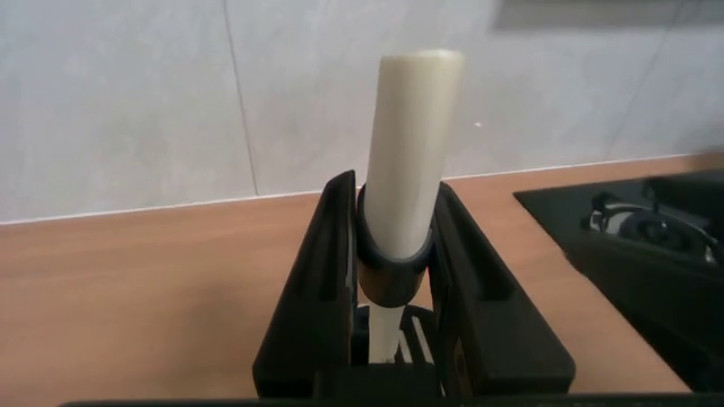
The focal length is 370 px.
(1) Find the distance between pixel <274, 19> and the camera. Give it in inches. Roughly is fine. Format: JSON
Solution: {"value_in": 22}
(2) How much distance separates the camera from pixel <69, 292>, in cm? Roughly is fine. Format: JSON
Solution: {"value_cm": 50}
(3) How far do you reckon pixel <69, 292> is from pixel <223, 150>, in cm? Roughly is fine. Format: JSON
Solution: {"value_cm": 33}
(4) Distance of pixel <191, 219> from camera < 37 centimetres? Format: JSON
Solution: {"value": false}
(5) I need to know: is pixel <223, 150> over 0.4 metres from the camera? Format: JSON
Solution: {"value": true}
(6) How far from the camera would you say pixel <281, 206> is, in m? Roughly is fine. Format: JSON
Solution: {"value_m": 0.68}
